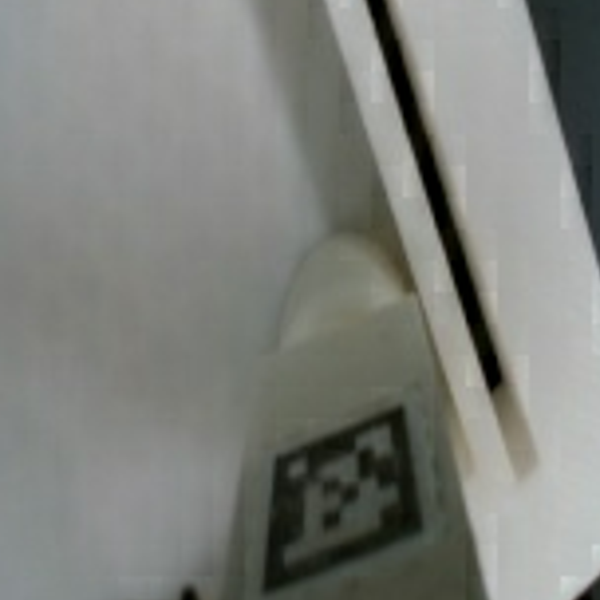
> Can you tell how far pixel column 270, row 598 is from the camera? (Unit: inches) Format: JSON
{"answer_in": 3.0}
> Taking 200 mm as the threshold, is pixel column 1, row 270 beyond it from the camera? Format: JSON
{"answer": false}
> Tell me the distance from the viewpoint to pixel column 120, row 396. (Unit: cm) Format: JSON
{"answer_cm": 15.5}
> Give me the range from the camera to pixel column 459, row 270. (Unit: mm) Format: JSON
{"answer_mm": 134}
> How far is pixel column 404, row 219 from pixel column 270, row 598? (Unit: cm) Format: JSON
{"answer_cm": 5.8}
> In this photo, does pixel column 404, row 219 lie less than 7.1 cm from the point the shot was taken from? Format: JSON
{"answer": false}
